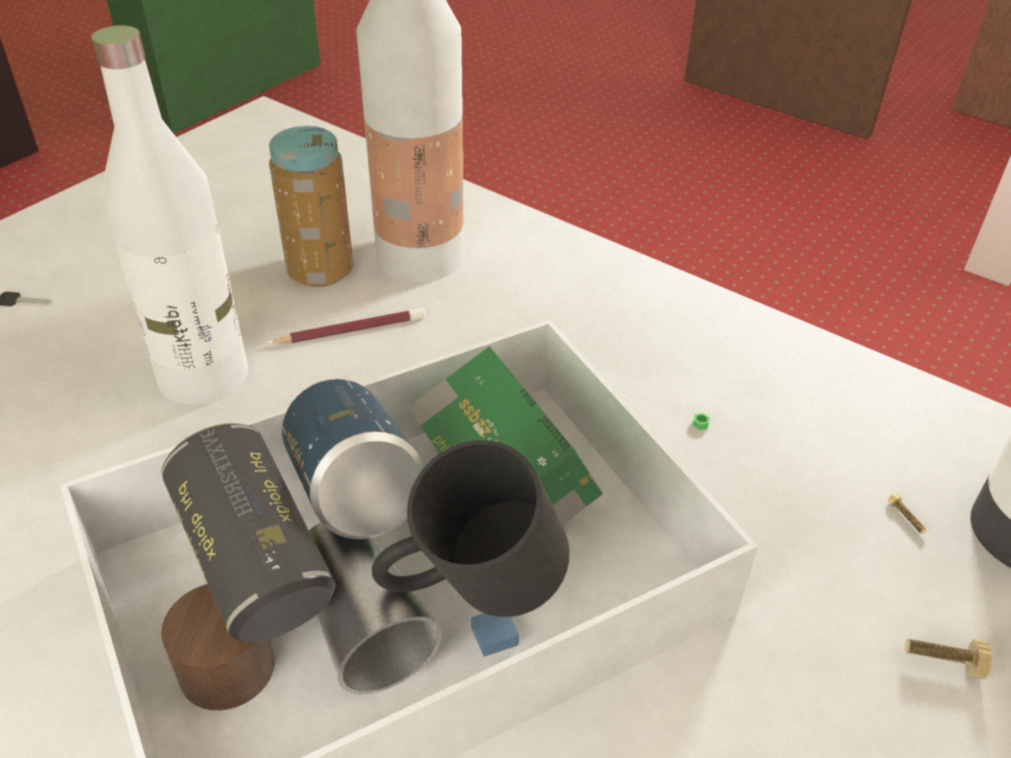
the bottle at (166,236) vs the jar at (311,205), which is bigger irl bottle
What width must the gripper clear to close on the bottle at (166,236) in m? 0.074
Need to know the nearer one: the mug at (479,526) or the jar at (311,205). mug
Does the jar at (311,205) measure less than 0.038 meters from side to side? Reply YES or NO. NO
